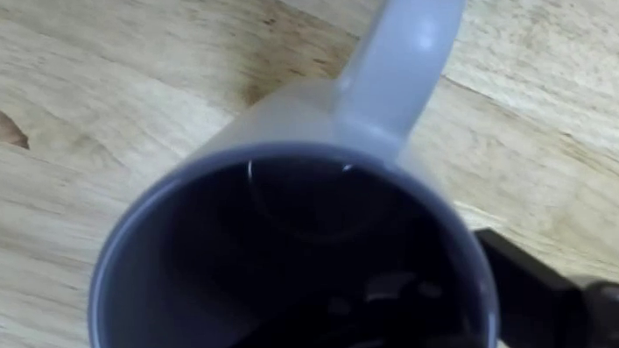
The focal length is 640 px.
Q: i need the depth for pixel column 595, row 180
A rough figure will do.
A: 31 cm
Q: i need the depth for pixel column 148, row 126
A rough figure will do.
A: 29 cm
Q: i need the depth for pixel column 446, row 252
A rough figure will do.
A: 14 cm
